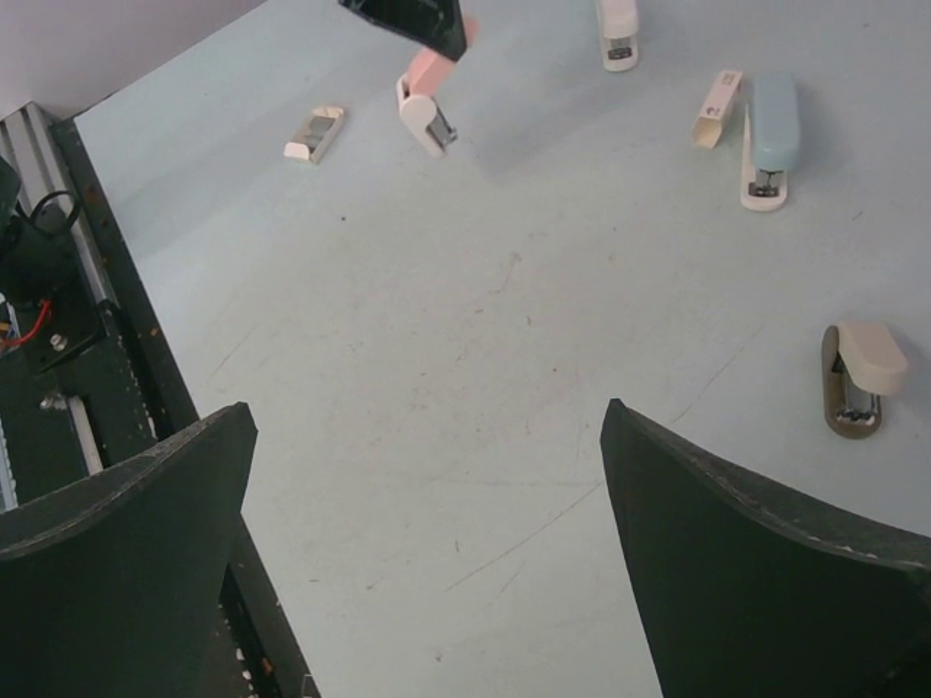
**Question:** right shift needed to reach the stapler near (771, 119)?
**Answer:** yep

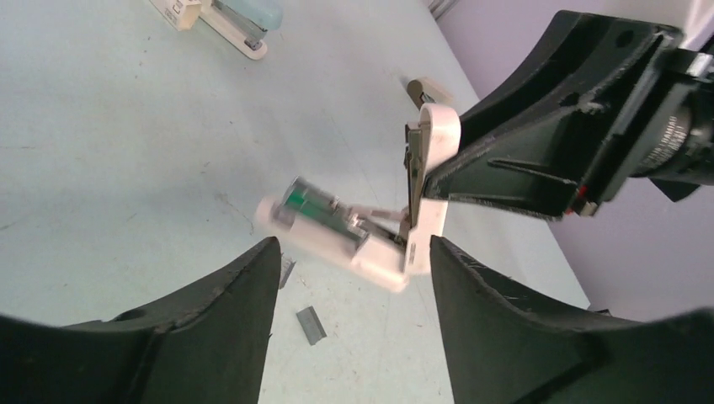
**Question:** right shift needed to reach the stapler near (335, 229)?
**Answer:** nope

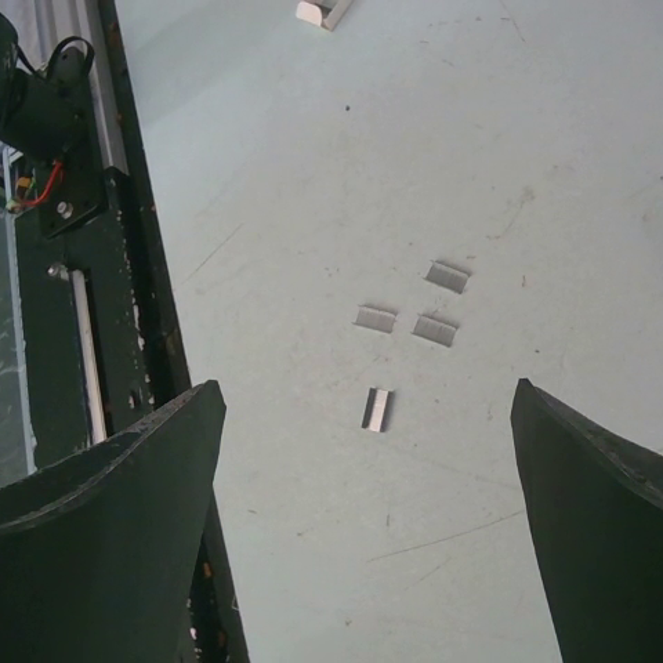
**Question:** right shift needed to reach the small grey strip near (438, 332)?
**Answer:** yep

